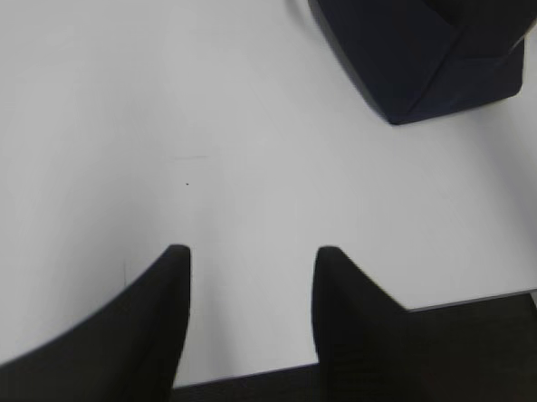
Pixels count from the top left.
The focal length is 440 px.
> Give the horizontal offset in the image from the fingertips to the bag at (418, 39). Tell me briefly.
Just about 0.132 m right.
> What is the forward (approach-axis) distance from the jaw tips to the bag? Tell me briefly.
0.269 m along the approach axis.
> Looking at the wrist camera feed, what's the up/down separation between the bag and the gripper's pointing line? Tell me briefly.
0.042 m up.
